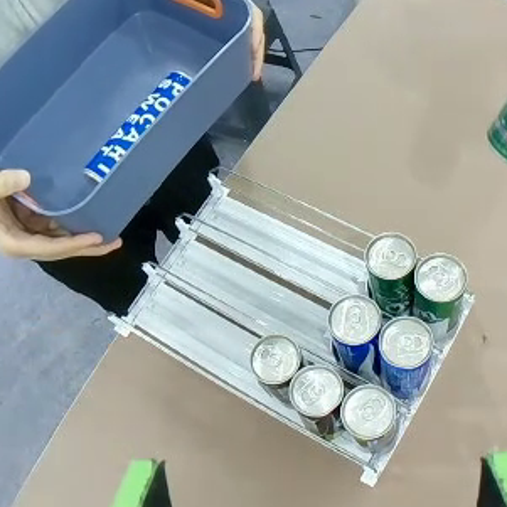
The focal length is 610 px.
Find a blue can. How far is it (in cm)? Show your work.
Position in the image: (408, 336)
Opposite edges: (381, 358), (430, 358)
Size in pixels = 430 − 381 = 49 px
Real size ≈ 4.5 cm
Depth = focal length × real size / size in pixels = 610 × 4.5 / 49 = 56.0 cm
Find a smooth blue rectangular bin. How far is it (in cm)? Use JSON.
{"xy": [138, 24], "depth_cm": 64.5}
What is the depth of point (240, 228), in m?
0.79
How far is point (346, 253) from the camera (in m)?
0.76
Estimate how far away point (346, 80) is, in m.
0.88
